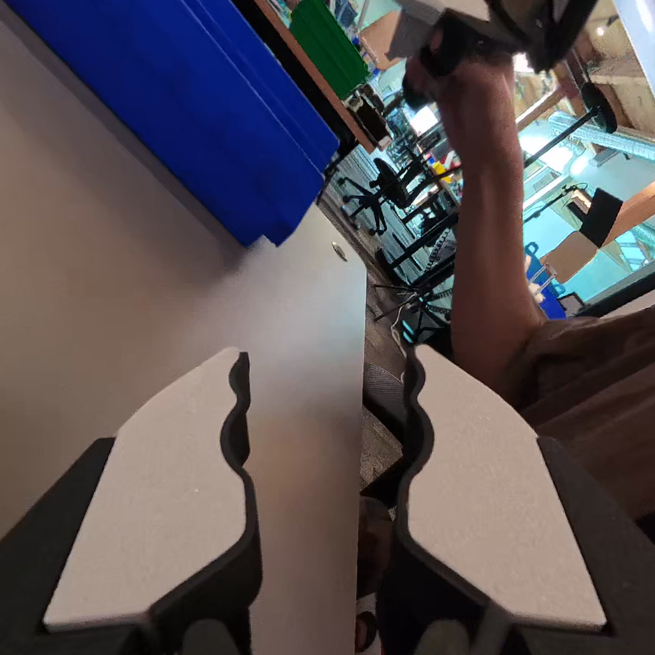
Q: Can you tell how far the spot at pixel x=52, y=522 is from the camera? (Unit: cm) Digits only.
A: 7.1
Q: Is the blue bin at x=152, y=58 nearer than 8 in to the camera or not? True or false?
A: False.
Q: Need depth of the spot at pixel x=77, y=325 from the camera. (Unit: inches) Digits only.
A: 9.4
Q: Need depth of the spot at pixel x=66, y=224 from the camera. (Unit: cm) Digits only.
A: 28.0
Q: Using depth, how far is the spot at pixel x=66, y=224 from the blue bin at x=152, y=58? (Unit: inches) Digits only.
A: 6.9
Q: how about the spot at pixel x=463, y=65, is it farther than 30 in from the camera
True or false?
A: False.
